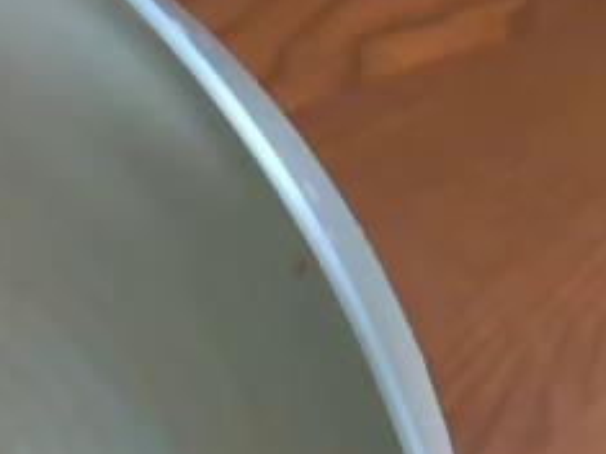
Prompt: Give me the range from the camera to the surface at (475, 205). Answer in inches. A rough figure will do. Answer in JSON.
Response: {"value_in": 15}

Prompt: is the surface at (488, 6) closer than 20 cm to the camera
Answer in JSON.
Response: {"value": false}

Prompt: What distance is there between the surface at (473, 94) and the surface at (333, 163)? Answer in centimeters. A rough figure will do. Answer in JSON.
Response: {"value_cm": 9}

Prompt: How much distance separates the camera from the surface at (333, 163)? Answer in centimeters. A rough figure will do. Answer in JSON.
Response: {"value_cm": 36}

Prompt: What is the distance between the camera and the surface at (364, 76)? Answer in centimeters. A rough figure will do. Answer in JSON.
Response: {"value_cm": 38}

